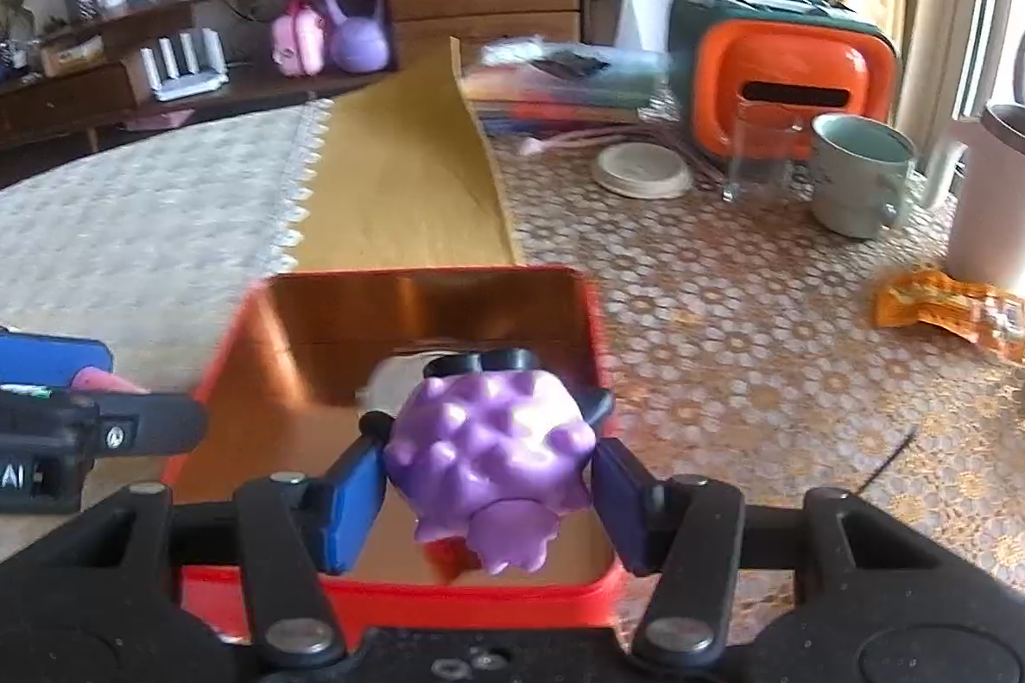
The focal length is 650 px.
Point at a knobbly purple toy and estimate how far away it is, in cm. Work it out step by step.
Position in the image: (484, 462)
Endpoints: (408, 397), (564, 515)
Span in pixels = √((564 - 408)² + (515 - 397)²) = 196 px
Actual span ≈ 4.2 cm
Distance from the camera = focal length × actual span / span in pixels = 650 × 4.2 / 196 = 13.9 cm
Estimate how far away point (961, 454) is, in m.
0.29
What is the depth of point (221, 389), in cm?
29.0
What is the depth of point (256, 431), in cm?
32.4
